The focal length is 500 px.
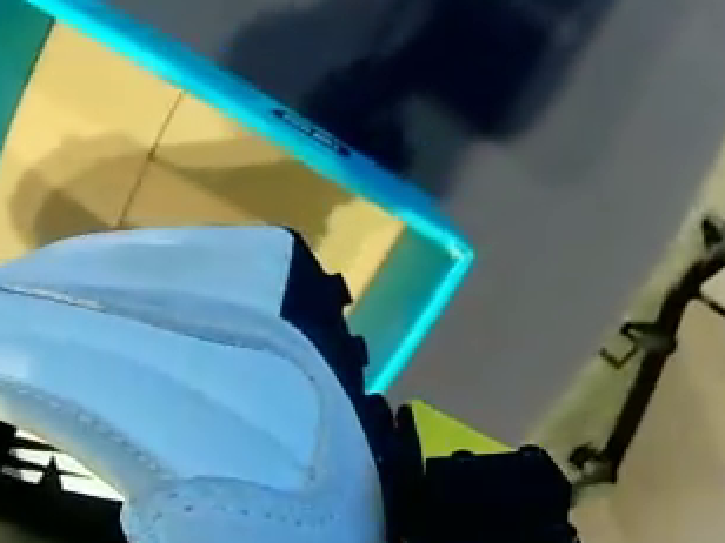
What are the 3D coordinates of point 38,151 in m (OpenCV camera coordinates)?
(-0.288, -0.098, 0.365)

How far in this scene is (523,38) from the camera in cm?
35.9

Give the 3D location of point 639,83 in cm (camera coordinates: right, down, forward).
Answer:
(24.9, -16.2, 37.3)

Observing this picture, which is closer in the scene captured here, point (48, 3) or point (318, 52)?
point (48, 3)

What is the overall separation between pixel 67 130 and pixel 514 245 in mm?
401

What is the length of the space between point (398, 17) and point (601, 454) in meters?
1.655

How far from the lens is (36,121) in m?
0.356

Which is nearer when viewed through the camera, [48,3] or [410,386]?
[48,3]

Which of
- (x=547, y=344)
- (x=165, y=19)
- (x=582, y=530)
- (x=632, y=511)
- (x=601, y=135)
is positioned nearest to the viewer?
(x=165, y=19)

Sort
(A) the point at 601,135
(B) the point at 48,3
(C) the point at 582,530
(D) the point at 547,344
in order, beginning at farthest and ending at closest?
1. (C) the point at 582,530
2. (D) the point at 547,344
3. (A) the point at 601,135
4. (B) the point at 48,3

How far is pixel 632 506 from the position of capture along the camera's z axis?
127.1cm

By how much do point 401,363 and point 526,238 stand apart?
0.633 ft

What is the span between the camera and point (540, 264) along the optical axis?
425mm

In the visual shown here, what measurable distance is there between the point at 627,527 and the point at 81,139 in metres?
1.669

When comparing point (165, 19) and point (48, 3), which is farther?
point (165, 19)

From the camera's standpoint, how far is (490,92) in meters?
0.373

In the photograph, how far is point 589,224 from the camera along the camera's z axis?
16.31 inches

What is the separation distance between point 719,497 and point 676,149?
1031 millimetres

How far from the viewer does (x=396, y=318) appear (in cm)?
31.8

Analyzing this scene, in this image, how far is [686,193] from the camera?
0.410 metres

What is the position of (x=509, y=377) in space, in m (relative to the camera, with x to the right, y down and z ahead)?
(0.142, 0.105, 0.463)

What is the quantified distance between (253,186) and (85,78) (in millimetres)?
175

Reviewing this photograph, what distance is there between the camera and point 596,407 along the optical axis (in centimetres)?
145.3
